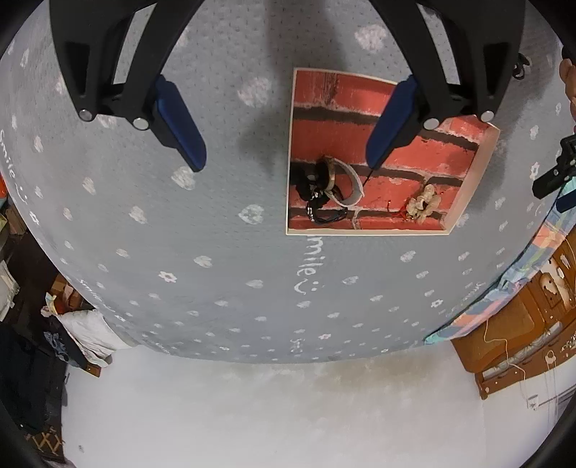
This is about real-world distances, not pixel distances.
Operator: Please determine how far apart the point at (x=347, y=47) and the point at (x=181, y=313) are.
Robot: 76.7 cm.
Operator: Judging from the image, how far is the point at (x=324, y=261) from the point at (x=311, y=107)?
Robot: 30.3 cm.
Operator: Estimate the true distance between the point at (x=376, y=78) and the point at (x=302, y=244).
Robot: 30.0 cm.
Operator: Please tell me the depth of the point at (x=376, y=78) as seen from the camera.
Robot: 19.9 cm.
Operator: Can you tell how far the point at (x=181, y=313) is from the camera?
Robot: 62.4 cm.
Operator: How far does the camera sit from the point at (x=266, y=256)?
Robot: 42.7 cm.
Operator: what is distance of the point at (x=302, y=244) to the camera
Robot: 40.6 cm.
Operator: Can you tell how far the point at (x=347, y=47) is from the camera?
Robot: 17.7 cm.
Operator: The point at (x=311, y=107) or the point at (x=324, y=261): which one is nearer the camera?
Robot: The point at (x=311, y=107).
